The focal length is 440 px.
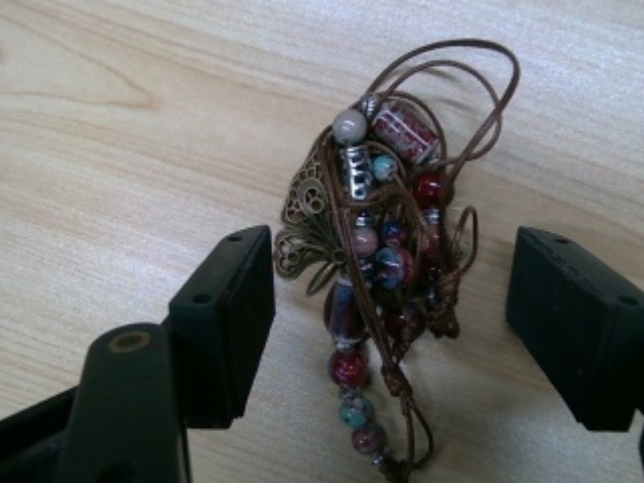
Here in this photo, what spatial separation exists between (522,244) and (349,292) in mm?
40

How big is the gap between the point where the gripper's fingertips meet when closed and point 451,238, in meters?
0.017

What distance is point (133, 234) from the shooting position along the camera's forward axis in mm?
124

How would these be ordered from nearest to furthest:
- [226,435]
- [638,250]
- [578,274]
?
1. [578,274]
2. [638,250]
3. [226,435]

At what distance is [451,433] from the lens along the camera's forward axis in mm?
109

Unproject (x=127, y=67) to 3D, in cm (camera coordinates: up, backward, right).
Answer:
(4.7, -12.3, -5.2)

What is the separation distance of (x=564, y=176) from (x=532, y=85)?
0.023m

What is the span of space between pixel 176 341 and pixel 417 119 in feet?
0.231

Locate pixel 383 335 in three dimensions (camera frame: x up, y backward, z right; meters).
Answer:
(-0.021, -0.099, 0.014)

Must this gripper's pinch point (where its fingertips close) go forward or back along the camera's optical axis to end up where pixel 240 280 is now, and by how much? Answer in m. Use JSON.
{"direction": "back", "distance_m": 0.037}

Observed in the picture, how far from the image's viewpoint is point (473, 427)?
108 millimetres

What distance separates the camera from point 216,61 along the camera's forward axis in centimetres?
11.8

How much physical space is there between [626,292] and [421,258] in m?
0.042

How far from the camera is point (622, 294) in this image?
6.2 centimetres

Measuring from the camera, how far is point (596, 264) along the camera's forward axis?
0.071 metres

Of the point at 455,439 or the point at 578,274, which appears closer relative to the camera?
the point at 578,274

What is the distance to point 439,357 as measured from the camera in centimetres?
10.9

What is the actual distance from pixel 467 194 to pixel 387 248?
26 mm

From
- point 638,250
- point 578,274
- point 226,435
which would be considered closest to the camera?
point 578,274

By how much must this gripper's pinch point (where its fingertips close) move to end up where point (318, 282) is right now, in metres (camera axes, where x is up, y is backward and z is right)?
(-0.004, -0.003, -0.018)

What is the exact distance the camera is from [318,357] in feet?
0.380

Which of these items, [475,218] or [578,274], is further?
[475,218]

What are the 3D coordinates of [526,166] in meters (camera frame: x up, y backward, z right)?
(0.018, -0.103, 0.050)

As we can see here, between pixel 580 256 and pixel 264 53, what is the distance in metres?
0.089

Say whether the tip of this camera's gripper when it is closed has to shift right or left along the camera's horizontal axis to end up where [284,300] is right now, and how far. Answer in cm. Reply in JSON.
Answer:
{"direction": "left", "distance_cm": 2.7}

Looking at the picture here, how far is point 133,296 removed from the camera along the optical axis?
12.5 cm
